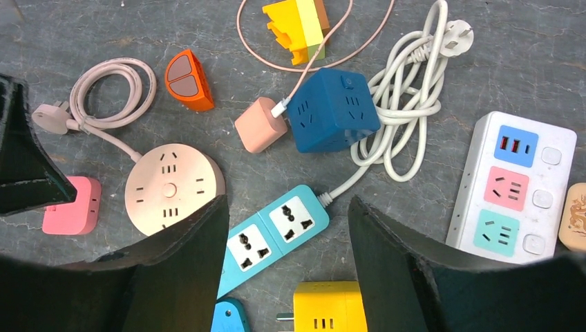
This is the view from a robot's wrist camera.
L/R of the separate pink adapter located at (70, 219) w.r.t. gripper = left
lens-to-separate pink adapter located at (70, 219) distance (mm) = 325
